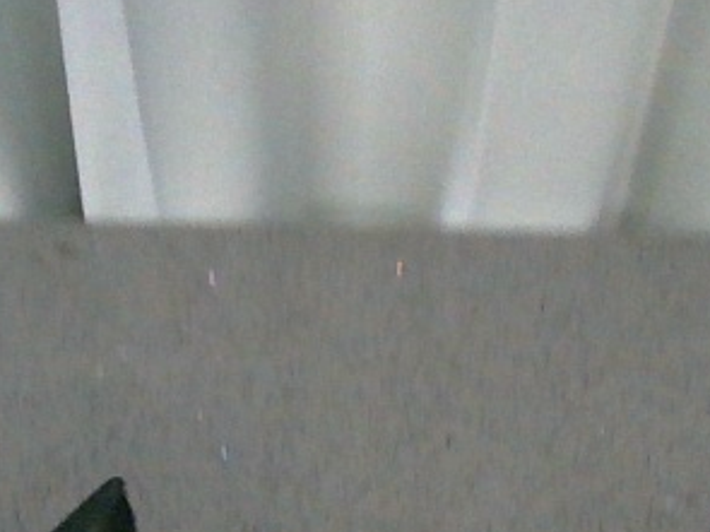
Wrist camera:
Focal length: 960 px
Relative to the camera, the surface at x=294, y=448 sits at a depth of 16.7 in.
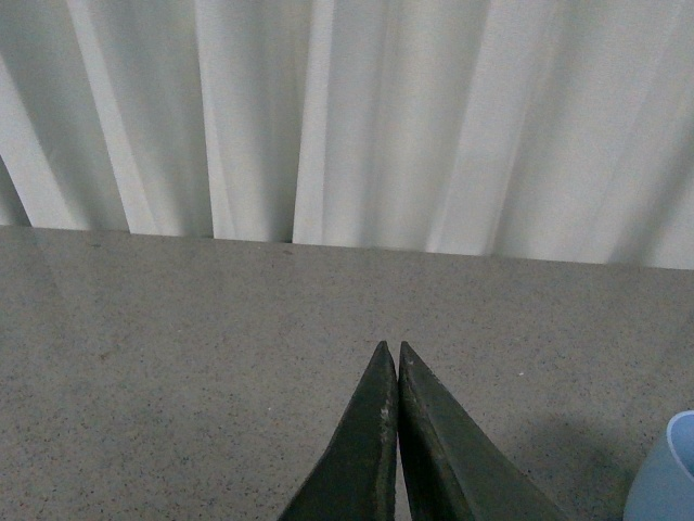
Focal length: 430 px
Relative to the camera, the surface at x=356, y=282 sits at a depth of 22.5 in.
